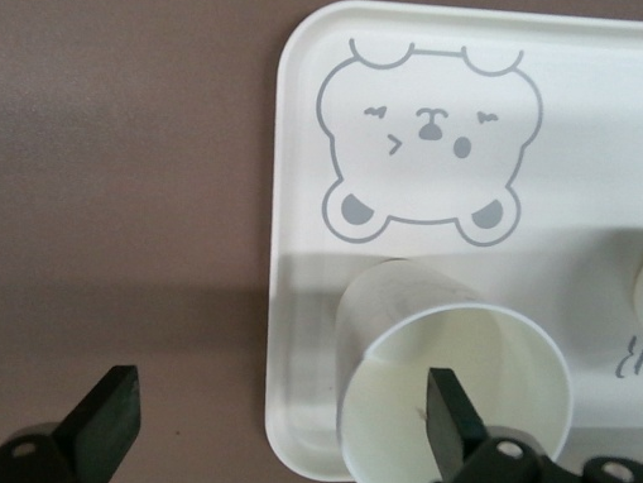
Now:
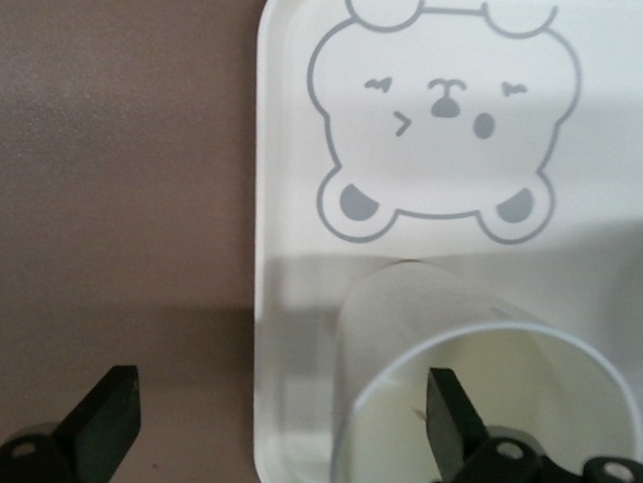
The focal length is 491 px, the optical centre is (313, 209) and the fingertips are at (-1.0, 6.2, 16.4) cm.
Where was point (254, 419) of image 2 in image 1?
[266, 391]
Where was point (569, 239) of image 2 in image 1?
[532, 243]
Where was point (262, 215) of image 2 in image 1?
[277, 218]
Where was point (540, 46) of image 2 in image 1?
[508, 82]
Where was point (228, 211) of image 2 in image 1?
[247, 214]
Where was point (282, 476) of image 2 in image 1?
[289, 442]
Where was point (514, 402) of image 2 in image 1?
[481, 375]
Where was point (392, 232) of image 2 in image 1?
[384, 234]
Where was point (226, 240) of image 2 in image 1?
[246, 239]
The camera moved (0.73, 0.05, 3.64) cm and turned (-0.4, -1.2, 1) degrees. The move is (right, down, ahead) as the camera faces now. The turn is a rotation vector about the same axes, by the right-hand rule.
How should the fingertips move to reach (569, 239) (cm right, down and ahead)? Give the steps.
Same point in image 1: (532, 243)
Lens distortion: small
With the camera's turn undone = (532, 243) rotated by (0.4, 1.2, -1) degrees = (545, 236)
Disparity in x = 545 - 569 = -24 px
Pixels from centre = 545 - 313 = 232 px
Depth = (focal length * move right - pixels from centre * move ahead) / disparity = (491 * 0.73 - 232 * 3.64) / (-24) = (358.43 - 844.48) / (-24) = -486.05 / (-24) = 20.3 cm
Right of the camera = (x - centre x) * depth / focal length = (569 - 313) * 20.3 / 491 = 10.6 cm
Down from the camera = (y - centre y) * depth / focal length = (239 - 209) * 20.3 / 491 = 1.2 cm
From the fingertips = (right, down, depth) - fingertips = (10.6, 1.2, 20.3) - (-1.0, 6.2, 16.4) = (11.6, -5.0, 3.9) cm
Would the fingertips close on that exact spot? no
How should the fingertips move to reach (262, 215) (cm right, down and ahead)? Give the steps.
Same point in image 1: (277, 218)
Lens distortion: small
With the camera's turn undone = (277, 218) rotated by (0.4, 1.2, -1) degrees = (287, 215)
Disparity in x = 287 - 262 = 25 px
Pixels from centre = 287 - 313 = -26 px
Depth = (focal length * move right - pixels from centre * move ahead) / disparity = (491 * 0.73 - (-26) * 3.64) / 25 = (358.43 - (-94.64)) / 25 = 453.07 / 25 = 18.1 cm
Right of the camera = (x - centre x) * depth / focal length = (262 - 313) * 18.1 / 491 = -1.9 cm
Down from the camera = (y - centre y) * depth / focal length = (215 - 209) * 18.1 / 491 = 0.2 cm
From the fingertips = (right, down, depth) - fingertips = (-1.9, 0.2, 18.1) - (-1.0, 6.2, 16.4) = (-0.9, -6.0, 1.7) cm
Would the fingertips close on that exact spot? no
